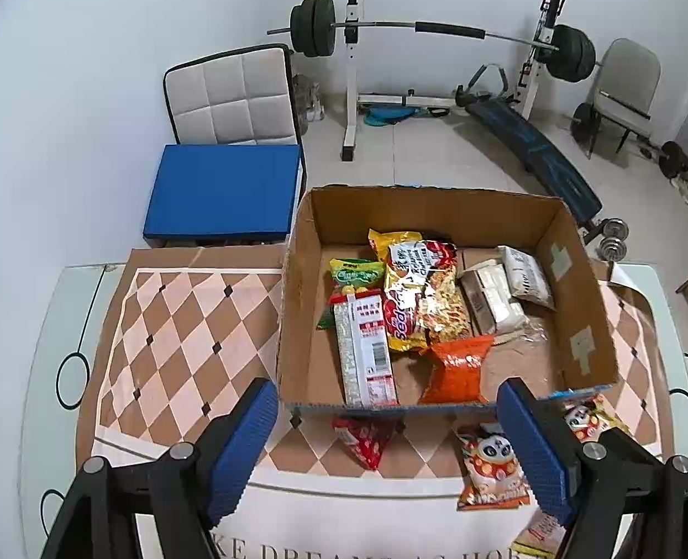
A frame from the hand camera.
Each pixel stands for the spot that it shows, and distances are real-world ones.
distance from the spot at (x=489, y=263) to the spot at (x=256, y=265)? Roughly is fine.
A straight line from the spot at (x=489, y=263) to the spot at (x=256, y=265) would be 32 cm long.
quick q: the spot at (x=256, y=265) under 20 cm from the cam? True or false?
false
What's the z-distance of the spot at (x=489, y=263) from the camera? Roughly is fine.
The estimated depth of the spot at (x=489, y=263) from the camera is 41 cm.
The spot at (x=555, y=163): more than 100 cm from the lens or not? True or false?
true
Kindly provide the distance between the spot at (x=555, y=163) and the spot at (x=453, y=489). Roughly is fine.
Taking depth into account, the spot at (x=555, y=163) and the spot at (x=453, y=489) are 191 cm apart.
